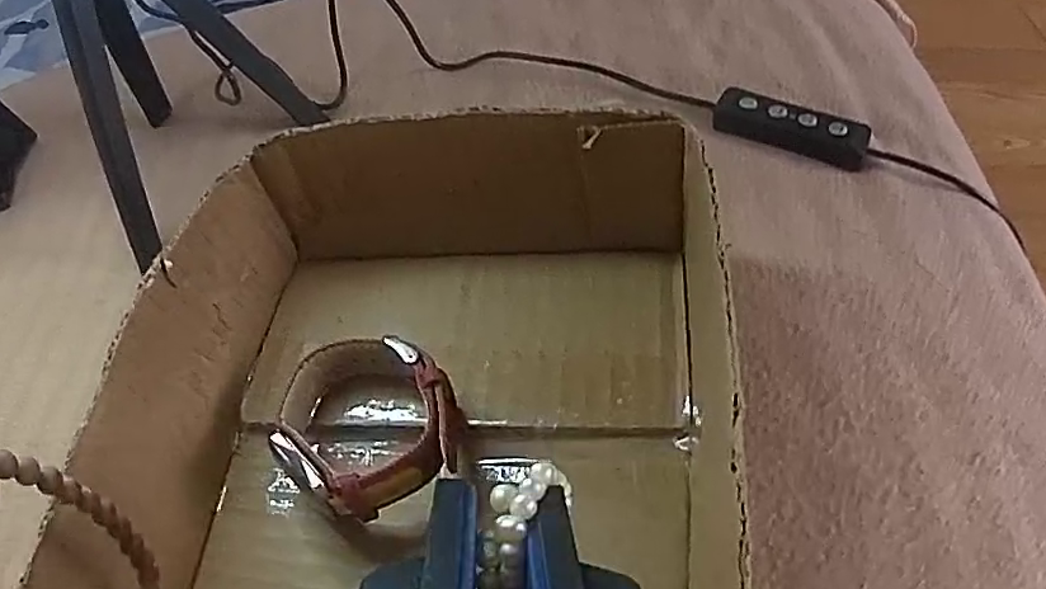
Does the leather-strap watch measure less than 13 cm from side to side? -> yes
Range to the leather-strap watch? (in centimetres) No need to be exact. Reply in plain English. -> Measured from the camera, the leather-strap watch is 22 cm away.
